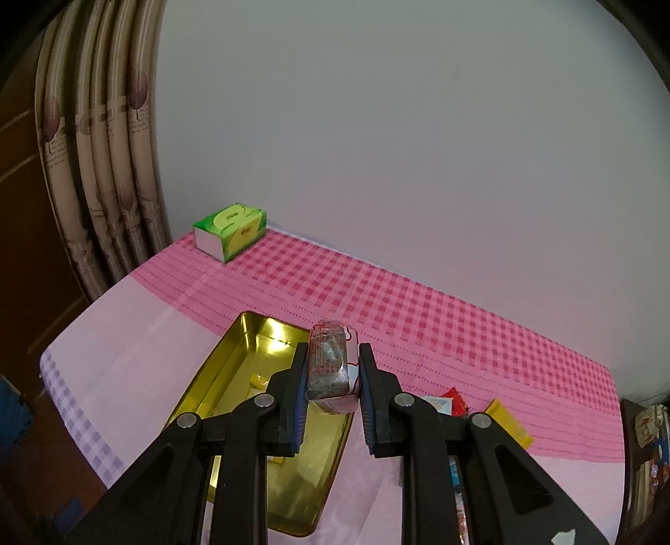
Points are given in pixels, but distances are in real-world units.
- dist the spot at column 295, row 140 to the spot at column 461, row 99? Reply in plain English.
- Going straight from the spot at column 295, row 140 to the spot at column 461, row 99 covers 32.2cm.
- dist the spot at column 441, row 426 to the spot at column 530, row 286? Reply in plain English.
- Going straight from the spot at column 441, row 426 to the spot at column 530, row 286 covers 50.2cm.
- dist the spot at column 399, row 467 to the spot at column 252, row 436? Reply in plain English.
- Going straight from the spot at column 399, row 467 to the spot at column 252, row 436 covers 27.3cm.
